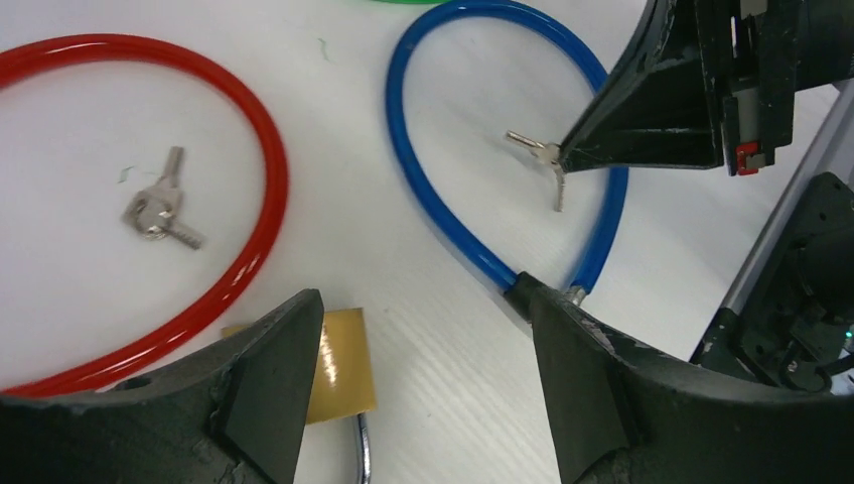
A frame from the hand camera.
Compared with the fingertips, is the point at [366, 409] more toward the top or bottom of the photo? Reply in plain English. The point at [366, 409] is closer to the bottom edge than the fingertips.
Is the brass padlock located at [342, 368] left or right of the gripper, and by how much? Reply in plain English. In the left-right direction, the brass padlock located at [342, 368] is displaced from the claw by 0.041 metres left.
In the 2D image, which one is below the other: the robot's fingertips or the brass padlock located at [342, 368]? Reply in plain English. In the 2D image, the brass padlock located at [342, 368] is below the robot's fingertips.
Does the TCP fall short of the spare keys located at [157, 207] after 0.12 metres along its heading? No
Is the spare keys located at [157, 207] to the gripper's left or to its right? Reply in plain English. To line up with the spare keys located at [157, 207], the gripper must shift left.
